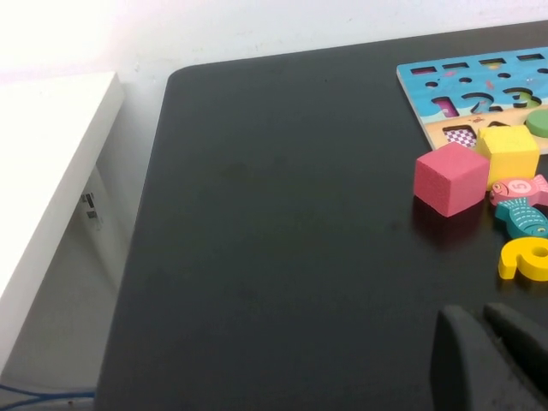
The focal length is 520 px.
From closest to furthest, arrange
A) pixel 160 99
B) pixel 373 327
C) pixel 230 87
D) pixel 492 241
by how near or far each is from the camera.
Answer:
pixel 373 327
pixel 492 241
pixel 230 87
pixel 160 99

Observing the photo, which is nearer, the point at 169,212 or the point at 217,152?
the point at 169,212

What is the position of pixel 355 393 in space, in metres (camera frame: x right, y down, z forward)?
(0.044, 0.102, 0.291)

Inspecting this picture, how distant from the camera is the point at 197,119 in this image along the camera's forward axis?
0.557m

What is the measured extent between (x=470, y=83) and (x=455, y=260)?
0.853ft

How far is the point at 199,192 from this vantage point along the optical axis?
455 millimetres

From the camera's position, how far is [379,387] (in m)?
0.292

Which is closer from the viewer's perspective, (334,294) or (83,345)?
(334,294)

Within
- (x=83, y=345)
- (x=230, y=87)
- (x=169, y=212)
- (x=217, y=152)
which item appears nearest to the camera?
(x=169, y=212)

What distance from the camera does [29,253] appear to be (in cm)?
40.8

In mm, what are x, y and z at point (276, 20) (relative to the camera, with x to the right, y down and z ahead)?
(0, -235, 647)

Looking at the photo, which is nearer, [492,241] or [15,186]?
[492,241]

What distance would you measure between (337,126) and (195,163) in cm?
14.4

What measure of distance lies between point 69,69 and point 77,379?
575 millimetres

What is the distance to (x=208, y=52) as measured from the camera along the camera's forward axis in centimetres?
66.7

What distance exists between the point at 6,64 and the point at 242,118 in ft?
1.098

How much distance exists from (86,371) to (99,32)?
60.4cm

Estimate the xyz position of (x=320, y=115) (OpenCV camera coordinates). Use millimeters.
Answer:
(46, -99, 537)

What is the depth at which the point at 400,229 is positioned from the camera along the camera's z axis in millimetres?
391

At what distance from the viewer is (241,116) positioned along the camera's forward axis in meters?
0.552

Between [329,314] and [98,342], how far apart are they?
0.679 meters

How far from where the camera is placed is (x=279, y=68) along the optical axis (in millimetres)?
634

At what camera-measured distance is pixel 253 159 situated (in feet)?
1.592
